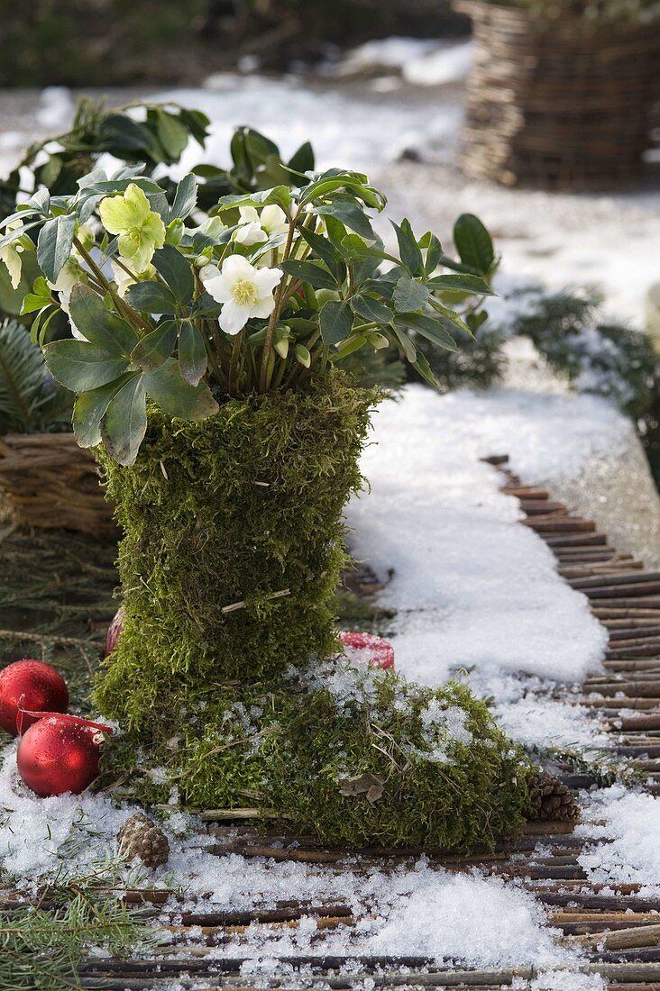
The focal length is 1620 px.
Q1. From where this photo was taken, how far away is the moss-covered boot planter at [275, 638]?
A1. Maybe 126 cm.

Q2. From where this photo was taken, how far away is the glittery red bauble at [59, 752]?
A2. Maybe 122 cm.

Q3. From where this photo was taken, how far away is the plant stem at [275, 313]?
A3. Maybe 115 cm.

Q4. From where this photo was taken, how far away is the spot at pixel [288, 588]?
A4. Maybe 124 cm.

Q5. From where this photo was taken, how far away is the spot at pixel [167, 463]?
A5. Maybe 119 cm.

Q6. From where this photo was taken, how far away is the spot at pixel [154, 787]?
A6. Maybe 124 cm.

